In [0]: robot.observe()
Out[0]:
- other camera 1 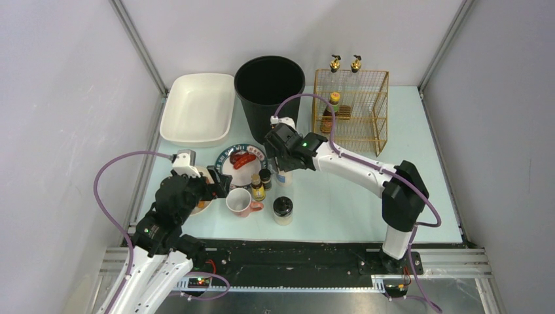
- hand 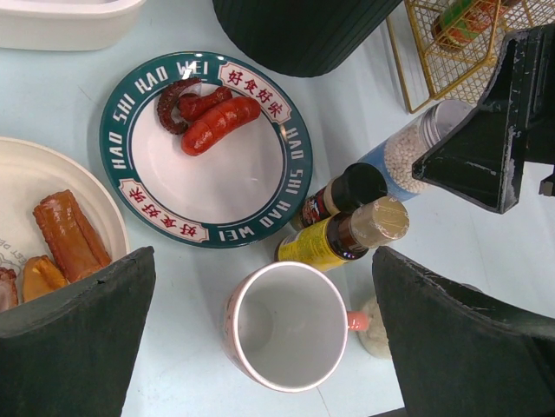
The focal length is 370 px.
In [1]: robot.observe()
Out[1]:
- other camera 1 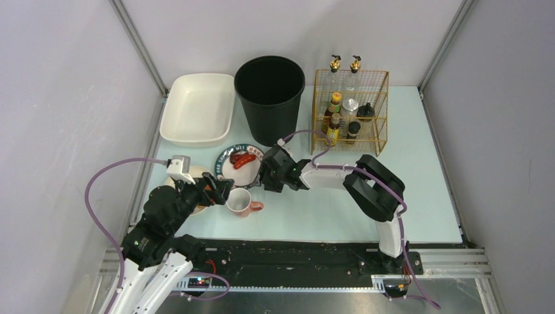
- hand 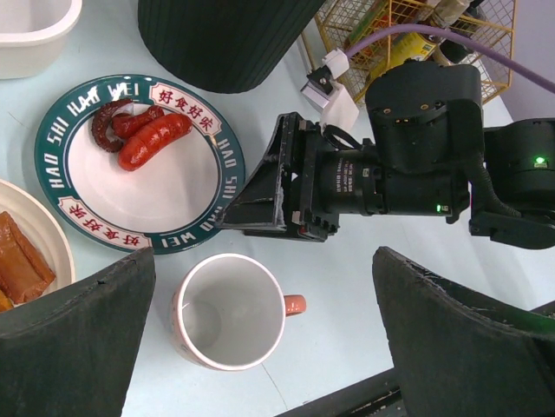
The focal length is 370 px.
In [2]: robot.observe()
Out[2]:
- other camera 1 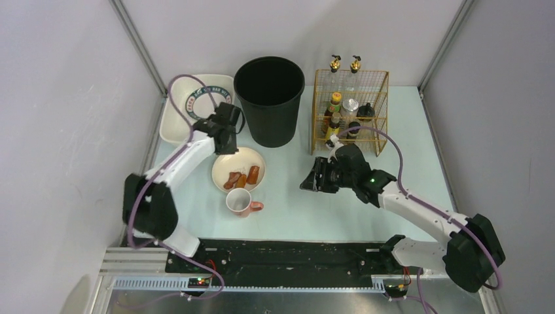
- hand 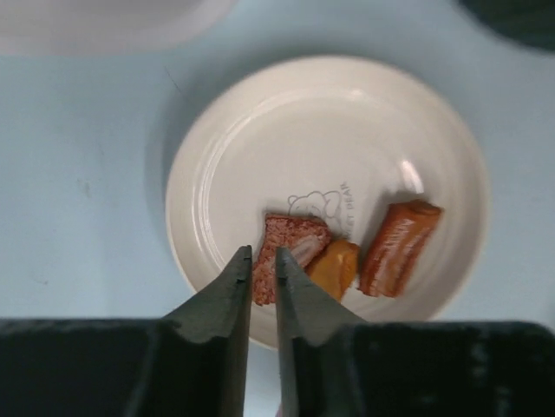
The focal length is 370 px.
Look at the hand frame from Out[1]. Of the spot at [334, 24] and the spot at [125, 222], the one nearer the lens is the spot at [125, 222].
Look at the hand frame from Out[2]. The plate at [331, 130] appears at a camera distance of 24.9cm.
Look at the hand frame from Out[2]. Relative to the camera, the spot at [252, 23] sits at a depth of 23.2cm.
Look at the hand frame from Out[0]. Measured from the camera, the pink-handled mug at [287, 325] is 30.8cm away.
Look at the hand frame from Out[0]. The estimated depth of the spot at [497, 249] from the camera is 47.4cm.
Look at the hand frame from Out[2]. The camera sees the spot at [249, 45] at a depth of 23.6cm.
